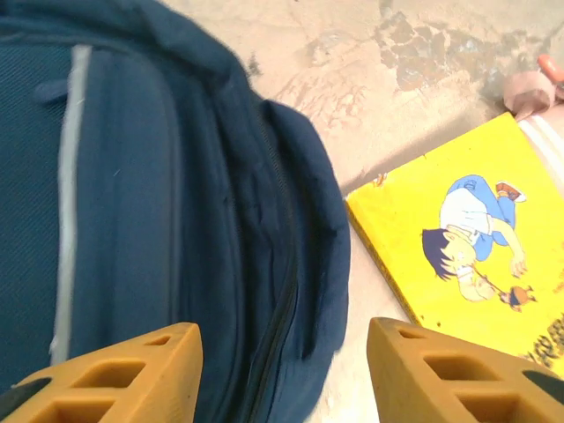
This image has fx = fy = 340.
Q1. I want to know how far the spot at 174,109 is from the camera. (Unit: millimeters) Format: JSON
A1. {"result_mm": 187}

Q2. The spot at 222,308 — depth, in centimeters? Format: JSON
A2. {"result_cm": 16.6}

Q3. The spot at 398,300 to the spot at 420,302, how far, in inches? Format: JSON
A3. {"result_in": 0.6}

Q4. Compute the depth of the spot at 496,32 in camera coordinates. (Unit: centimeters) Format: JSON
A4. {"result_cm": 32.8}

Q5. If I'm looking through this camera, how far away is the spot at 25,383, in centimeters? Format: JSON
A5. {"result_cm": 6.3}

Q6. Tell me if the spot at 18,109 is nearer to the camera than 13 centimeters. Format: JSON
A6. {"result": false}

